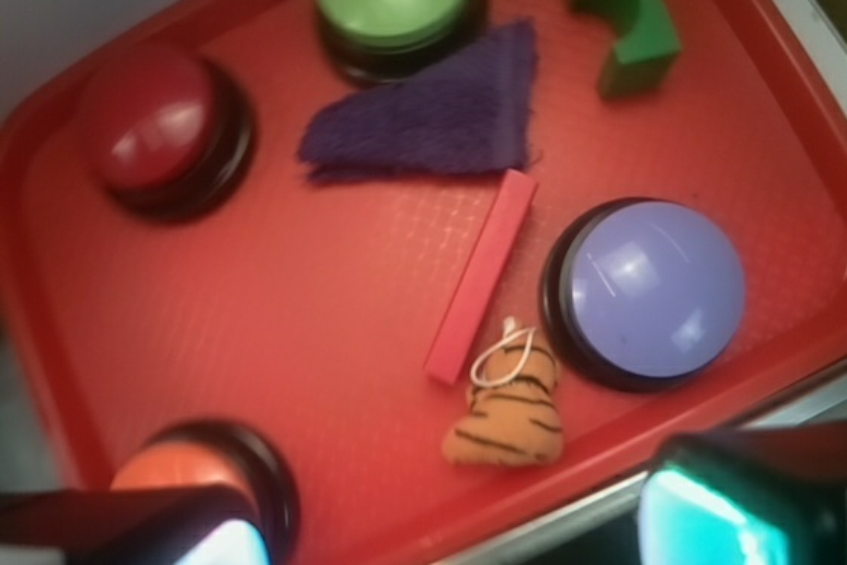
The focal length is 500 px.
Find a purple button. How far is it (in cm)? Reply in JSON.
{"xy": [646, 289], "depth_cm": 19.2}
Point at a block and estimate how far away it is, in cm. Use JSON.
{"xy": [480, 277], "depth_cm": 20.8}
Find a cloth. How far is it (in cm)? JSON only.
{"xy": [431, 117], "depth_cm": 22.0}
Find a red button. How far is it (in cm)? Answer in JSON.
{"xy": [160, 124], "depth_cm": 21.5}
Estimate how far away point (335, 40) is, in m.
0.223
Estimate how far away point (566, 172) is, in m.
0.234
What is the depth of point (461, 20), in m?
0.216
